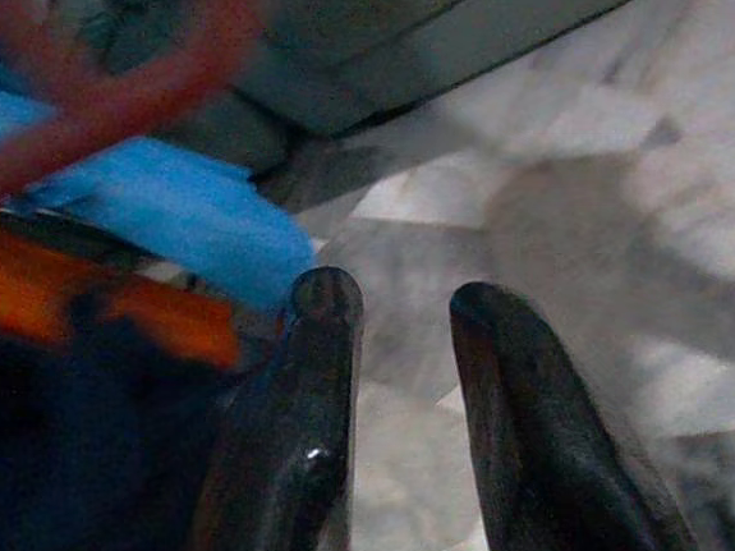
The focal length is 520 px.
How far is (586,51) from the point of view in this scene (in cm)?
90.9

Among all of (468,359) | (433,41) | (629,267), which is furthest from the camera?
(433,41)

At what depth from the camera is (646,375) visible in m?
0.653

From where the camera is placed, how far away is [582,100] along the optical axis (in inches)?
34.58

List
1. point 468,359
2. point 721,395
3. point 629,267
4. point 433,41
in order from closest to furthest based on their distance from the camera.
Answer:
1. point 468,359
2. point 721,395
3. point 629,267
4. point 433,41

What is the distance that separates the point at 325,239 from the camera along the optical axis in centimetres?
112.8

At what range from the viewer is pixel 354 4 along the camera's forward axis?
2.671 ft

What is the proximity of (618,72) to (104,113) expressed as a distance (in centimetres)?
96.0

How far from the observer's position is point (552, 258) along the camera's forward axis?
808mm

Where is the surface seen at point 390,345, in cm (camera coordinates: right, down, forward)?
(4.0, 12.3, 91.2)

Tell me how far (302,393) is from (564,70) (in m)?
1.005

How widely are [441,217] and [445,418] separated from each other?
36.2cm

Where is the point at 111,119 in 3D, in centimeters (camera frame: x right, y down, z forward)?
(-4.2, -2.6, 8.6)

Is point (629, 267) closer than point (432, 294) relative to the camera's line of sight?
Yes

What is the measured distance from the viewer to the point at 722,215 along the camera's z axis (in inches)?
26.82

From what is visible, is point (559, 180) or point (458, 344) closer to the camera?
point (458, 344)

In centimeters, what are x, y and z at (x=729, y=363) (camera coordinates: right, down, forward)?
(42.9, 10.5, 60.6)

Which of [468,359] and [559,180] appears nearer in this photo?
[468,359]

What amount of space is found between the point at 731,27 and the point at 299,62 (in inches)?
27.83

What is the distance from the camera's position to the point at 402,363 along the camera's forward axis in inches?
34.76

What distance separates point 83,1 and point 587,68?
2.905 feet

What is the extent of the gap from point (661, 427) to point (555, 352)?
2.193 feet

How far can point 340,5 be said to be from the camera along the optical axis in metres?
0.816
